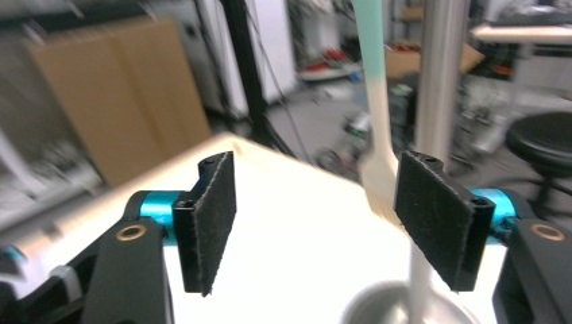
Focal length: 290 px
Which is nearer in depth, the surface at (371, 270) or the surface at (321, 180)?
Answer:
the surface at (371, 270)
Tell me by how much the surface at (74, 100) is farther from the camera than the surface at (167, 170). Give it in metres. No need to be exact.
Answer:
~1.0 m
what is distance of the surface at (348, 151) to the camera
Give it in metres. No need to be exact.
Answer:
~1.9 m
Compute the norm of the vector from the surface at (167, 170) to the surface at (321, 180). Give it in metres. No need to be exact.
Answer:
~0.4 m
